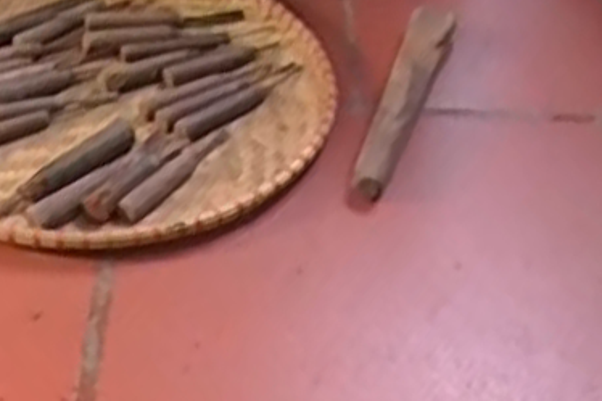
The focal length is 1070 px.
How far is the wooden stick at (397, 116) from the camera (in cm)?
108.6
